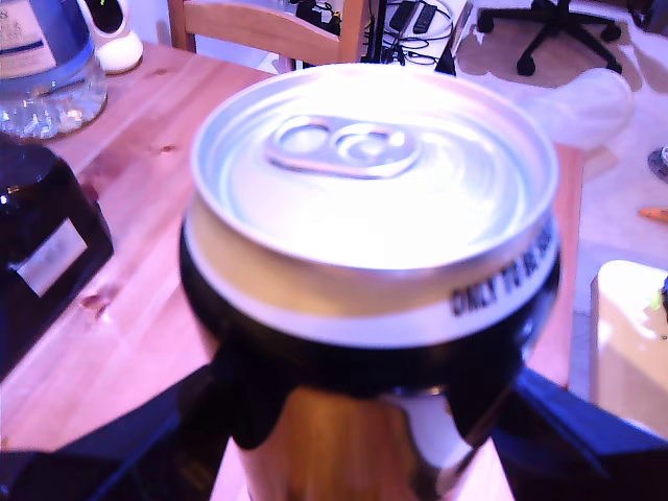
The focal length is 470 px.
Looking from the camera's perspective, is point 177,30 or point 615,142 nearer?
point 177,30

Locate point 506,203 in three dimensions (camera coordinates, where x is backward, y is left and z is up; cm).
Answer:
(-6.1, -2.1, 0.7)

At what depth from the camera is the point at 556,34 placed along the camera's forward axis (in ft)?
7.587

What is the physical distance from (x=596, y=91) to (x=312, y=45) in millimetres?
1293

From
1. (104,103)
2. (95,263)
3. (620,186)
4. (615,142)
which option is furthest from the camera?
(615,142)

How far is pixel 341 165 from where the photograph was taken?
6.3cm

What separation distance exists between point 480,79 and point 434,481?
2191 millimetres

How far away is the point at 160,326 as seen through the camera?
0.428 m

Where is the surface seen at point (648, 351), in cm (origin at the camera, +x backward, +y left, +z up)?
(-43.5, -28.2, -8.7)

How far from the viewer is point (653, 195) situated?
5.605ft

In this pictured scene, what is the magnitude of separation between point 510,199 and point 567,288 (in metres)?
0.468

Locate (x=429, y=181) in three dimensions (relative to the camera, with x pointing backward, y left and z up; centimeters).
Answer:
(-6.3, -1.2, 1.0)

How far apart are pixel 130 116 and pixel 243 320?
0.631 meters

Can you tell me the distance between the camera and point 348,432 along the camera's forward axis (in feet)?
0.240

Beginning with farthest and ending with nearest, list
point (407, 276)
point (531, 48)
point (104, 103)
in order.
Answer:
point (531, 48) → point (104, 103) → point (407, 276)

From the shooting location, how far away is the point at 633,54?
2.303 metres

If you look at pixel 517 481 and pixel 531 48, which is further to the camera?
pixel 531 48

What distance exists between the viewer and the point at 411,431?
0.073 m

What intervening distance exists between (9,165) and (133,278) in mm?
138

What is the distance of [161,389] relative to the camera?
393mm

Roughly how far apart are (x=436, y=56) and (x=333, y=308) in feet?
4.829

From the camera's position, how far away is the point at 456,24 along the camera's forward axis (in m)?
1.550

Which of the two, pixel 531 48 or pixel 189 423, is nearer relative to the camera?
pixel 189 423
